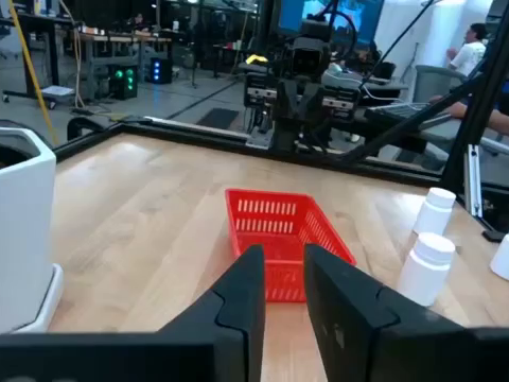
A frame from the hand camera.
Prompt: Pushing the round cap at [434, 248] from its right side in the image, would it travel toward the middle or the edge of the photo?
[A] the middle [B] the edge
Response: [A]

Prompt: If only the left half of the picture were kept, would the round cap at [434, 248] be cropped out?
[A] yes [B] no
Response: [A]

